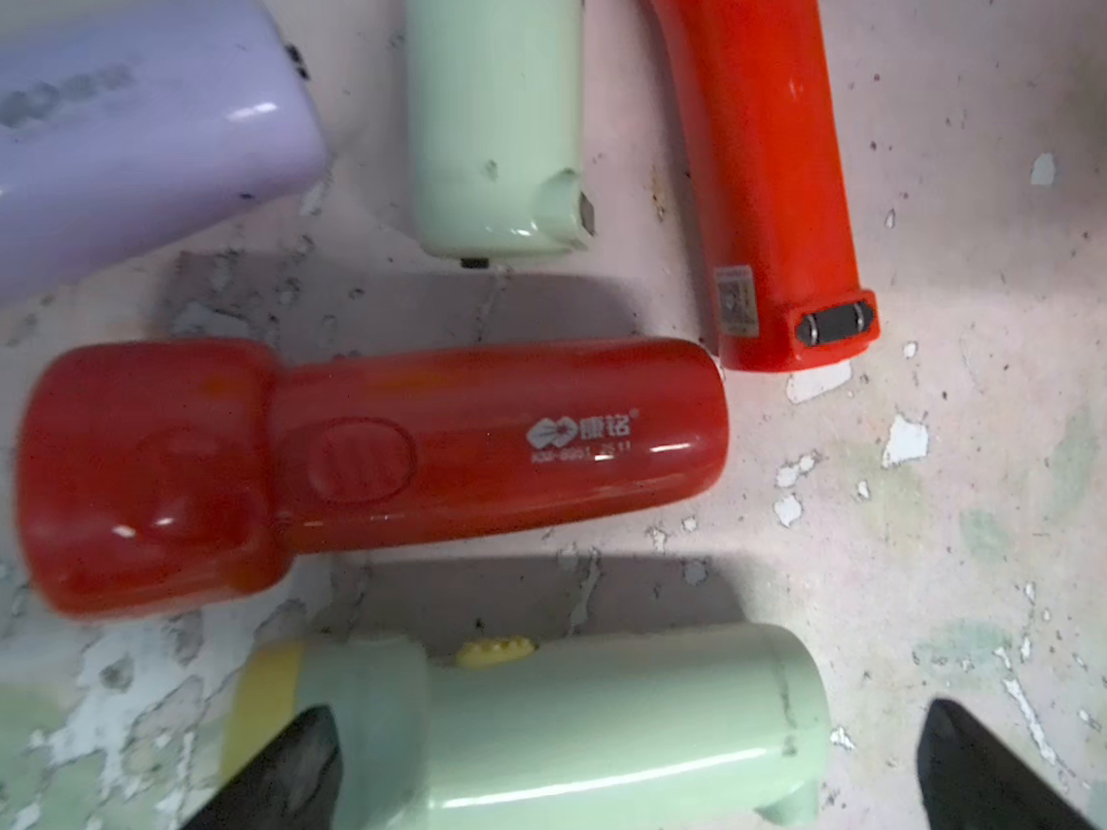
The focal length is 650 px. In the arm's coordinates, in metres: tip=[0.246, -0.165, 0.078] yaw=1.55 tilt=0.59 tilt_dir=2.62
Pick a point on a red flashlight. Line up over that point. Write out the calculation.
Red flashlight: at (198, 464)
Where the gripper would land: (543, 572)
Offset right in the picture ≈ -0.062 m
Offset up in the picture ≈ 0.034 m
Picture right, in the arm's axes = (cos(yaw), sin(yaw)) = (cos(1.55), sin(1.55)) = (0.021, 1.000)
Picture up, in the arm's axes = (-sin(yaw), cos(yaw)) = (-1.000, 0.021)
Move = offset right × picture right + offset up × picture up = -0.062 × (0.021, 1.000) + 0.034 × (-1.000, 0.021) = (-0.035, -0.061) m
Target = tip + move = (0.246, -0.165) + (-0.035, -0.061) = (0.211, -0.226) m
Length of the move = √((-0.035)² + (-0.061)²) = 0.070 m
Lined up to begin with (within 0.02 m)? 0.070 ≥ 0.02, so no
